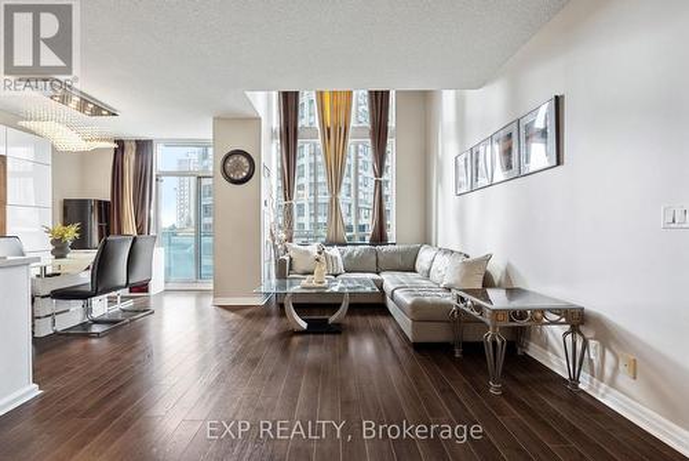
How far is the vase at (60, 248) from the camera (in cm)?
425.4
